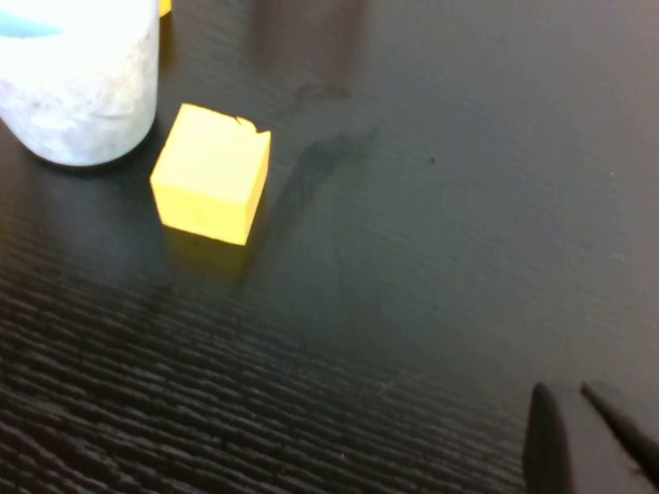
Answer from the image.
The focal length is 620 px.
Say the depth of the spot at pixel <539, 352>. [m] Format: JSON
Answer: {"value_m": 0.261}
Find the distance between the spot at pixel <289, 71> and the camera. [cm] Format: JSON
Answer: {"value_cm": 30.4}
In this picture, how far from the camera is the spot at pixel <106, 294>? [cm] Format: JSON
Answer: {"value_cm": 23.9}
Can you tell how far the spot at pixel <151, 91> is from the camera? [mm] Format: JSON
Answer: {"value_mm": 253}
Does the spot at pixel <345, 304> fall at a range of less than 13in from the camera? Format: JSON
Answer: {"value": true}
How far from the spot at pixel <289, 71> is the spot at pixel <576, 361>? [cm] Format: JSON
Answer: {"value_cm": 18.6}
